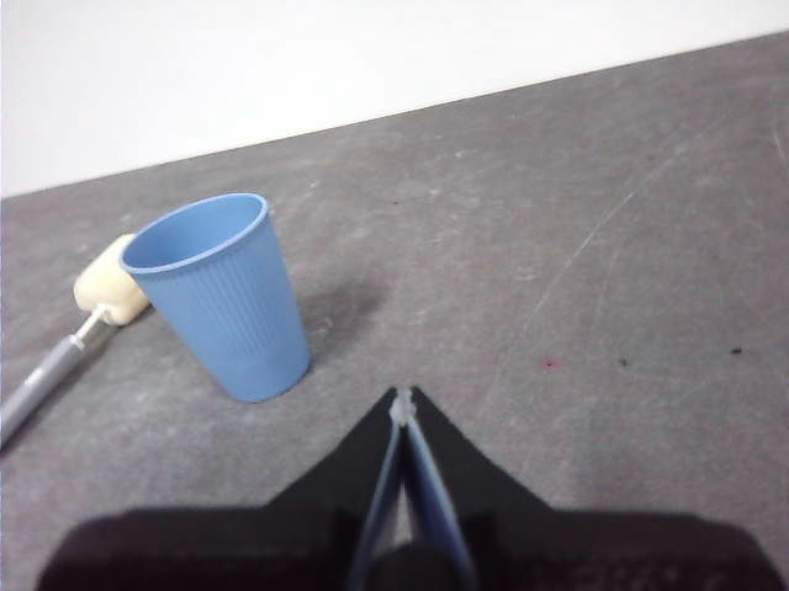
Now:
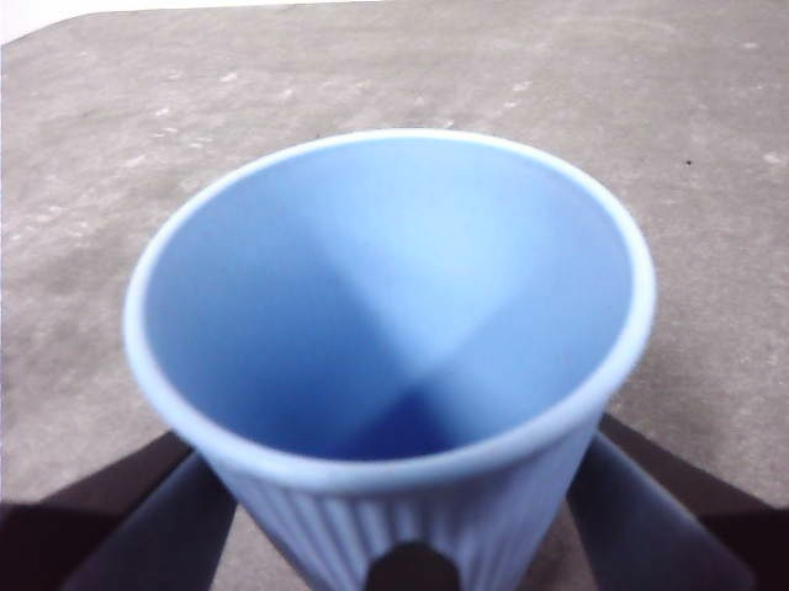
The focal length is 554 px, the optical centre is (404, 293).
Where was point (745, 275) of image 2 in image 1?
[408, 243]
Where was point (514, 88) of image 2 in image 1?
[310, 185]
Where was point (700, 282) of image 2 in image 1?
[389, 251]
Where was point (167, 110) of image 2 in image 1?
[85, 245]
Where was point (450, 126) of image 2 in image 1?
[273, 213]
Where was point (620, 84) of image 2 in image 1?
[368, 171]
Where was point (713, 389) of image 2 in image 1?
[385, 287]
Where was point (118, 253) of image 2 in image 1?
[77, 321]
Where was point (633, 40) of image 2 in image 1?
[379, 146]
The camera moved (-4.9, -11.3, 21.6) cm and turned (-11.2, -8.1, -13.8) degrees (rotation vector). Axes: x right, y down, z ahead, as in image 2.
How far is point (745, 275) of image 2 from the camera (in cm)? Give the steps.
In image 1: (408, 243)
Lens distortion: small
Corrected for the turn = (408, 243) rotated by (11.2, 8.1, 13.8) degrees = (514, 142)
Parallax in x = 514 − 745 = -231 px
Pixels from centre = 514 − 404 = 110 px
Depth = (focal length × move right − pixels from centre × move ahead) / parallax = (554 × (-4.9) − 110 × 21.6) / (-231) = (-2714.6 − 2376) / (-231) = -5090.6 / (-231) = 22.0 cm
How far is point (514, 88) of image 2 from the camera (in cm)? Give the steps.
In image 1: (310, 185)
Lens distortion: small
Corrected for the turn = (310, 185) rotated by (11.2, 8.1, 13.8) degrees = (429, 58)
Parallax in x = 429 − 514 = -85 px
Pixels from centre = 429 − 404 = 25 px
Depth = (focal length × move right − pixels from centre × move ahead) / parallax = (554 × (-4.9) − 25 × 21.6) / (-85) = (-2714.6 − 540) / (-85) = -3254.6 / (-85) = 38.3 cm
